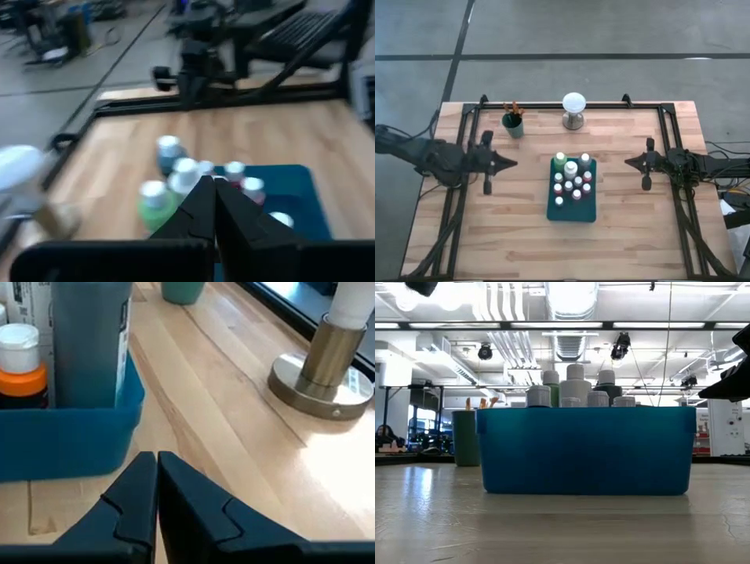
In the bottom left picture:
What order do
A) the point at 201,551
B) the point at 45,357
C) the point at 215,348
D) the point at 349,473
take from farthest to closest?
the point at 215,348 > the point at 349,473 > the point at 45,357 > the point at 201,551

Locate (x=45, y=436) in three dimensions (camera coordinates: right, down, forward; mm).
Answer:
(-88, 8, 217)

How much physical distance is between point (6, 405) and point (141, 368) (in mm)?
193

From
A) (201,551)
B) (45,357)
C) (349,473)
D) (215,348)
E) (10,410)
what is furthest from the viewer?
(215,348)

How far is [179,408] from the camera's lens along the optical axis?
13.59 inches

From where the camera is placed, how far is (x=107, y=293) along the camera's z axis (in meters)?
0.201

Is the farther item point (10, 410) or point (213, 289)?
point (213, 289)

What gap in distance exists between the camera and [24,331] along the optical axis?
20.6 centimetres

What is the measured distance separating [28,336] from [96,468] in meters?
0.102

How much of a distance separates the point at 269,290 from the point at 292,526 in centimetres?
45.5

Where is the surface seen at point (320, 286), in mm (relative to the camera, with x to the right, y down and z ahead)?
(1258, -1321, 3715)

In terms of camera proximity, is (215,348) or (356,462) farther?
(215,348)

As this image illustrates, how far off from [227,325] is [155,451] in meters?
0.283

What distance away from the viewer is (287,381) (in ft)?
1.257

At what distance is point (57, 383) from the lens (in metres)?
0.242

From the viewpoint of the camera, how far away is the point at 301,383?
1.257 feet

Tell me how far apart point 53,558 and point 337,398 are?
0.372 meters

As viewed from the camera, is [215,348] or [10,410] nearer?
[10,410]

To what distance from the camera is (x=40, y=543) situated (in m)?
0.215

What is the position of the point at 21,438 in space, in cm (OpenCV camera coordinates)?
(-10.2, 1.0, 21.3)

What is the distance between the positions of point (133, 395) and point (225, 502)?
0.178 meters

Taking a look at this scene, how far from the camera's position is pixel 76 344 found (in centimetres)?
21.8

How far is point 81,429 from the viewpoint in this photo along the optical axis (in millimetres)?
221
